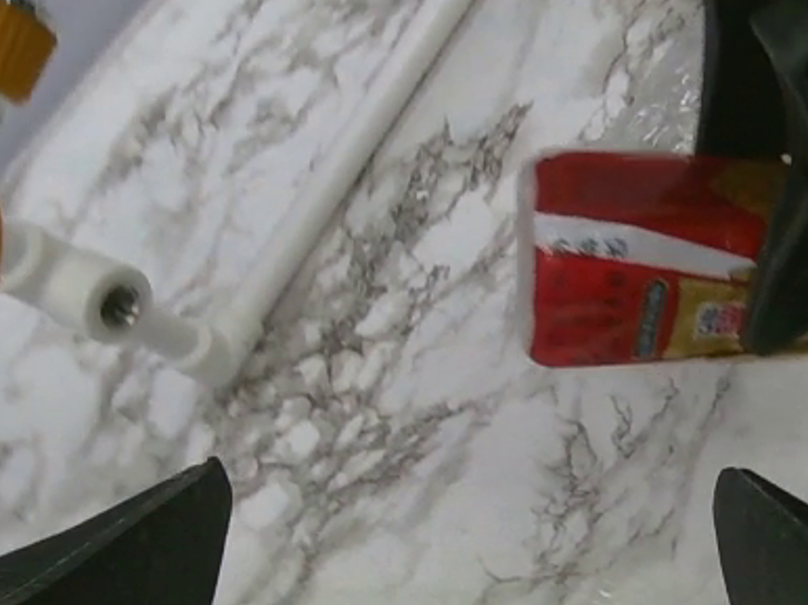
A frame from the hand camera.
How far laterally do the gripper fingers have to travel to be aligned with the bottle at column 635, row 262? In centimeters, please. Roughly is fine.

4 cm right

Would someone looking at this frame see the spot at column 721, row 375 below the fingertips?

no

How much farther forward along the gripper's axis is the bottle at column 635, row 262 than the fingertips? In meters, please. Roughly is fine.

0.10 m

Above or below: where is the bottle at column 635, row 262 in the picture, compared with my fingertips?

above

